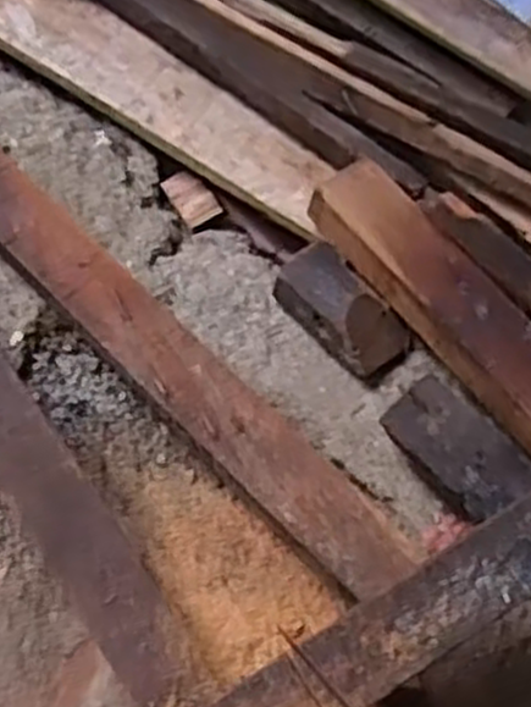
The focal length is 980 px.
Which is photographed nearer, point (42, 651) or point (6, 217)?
point (42, 651)

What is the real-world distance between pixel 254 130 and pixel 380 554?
40.6 centimetres

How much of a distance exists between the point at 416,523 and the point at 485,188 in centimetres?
28.7

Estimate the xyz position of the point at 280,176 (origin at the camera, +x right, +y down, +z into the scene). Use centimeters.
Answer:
(1.2, -15.5, 89.2)

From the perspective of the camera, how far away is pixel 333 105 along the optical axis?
2.901 ft

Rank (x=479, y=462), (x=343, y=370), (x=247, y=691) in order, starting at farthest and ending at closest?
(x=343, y=370) > (x=479, y=462) > (x=247, y=691)

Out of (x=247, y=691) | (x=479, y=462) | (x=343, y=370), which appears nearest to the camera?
(x=247, y=691)

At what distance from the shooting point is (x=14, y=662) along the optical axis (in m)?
0.77

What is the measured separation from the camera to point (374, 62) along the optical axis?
2.916 feet

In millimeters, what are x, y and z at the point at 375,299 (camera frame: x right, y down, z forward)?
(91, -44, 832)

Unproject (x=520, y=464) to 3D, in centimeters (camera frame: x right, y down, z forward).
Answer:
(20.0, 8.8, 77.3)

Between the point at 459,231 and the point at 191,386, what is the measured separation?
0.828ft

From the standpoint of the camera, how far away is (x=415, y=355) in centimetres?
84.9

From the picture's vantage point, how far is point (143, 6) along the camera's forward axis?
925mm

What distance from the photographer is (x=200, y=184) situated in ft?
3.04

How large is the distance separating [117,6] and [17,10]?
0.319 ft

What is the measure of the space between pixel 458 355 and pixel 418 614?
0.24m

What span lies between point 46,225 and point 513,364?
40.8 centimetres

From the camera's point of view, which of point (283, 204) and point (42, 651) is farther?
point (283, 204)

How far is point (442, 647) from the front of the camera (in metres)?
0.63

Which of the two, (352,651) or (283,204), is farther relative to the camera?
(283,204)

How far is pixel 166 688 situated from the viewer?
65.5cm

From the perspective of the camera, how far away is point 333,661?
0.63 metres
